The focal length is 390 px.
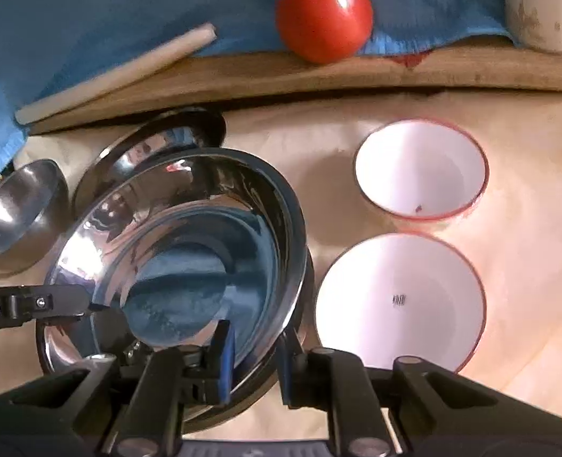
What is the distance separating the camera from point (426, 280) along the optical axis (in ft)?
0.740

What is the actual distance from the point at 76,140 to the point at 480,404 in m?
0.461

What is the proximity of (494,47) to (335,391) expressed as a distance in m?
0.297

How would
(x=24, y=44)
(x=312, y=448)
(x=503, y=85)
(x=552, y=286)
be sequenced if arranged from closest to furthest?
(x=312, y=448)
(x=552, y=286)
(x=503, y=85)
(x=24, y=44)

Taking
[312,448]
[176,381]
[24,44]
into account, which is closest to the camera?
[312,448]

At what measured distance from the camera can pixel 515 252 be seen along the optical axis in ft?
0.761

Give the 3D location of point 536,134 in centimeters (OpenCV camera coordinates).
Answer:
(20.8, -7.6, 26.7)

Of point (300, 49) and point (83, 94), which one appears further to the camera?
point (83, 94)

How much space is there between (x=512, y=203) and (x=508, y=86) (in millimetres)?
103

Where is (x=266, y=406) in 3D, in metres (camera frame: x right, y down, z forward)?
(-0.007, 0.099, 0.205)

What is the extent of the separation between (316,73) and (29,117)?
32.9 centimetres

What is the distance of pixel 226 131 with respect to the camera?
348 millimetres

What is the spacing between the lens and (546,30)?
0.232 m

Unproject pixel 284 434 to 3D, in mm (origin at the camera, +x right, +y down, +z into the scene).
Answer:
(3, 112, 197)

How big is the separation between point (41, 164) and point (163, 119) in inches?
5.43

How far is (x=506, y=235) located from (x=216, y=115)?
26.3 centimetres

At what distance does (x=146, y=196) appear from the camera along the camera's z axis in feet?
0.780

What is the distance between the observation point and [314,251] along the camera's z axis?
0.876 feet

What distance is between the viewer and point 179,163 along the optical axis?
23.0 cm

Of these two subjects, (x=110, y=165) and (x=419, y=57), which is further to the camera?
(x=110, y=165)

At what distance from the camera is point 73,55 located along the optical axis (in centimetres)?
35.7

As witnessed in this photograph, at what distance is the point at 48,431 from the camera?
52 mm
